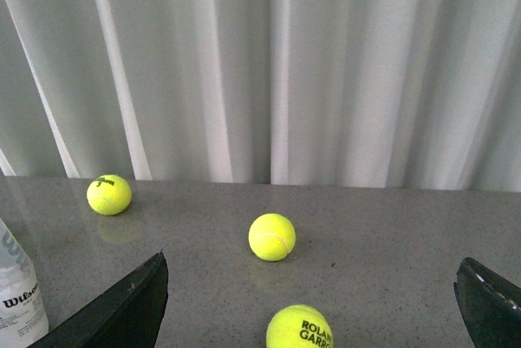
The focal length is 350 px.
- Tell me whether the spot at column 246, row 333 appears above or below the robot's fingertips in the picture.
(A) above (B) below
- (B) below
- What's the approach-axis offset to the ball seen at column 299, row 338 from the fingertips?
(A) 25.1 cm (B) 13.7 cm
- (B) 13.7 cm
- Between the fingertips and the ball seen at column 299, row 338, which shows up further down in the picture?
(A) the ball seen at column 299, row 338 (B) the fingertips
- (A) the ball seen at column 299, row 338
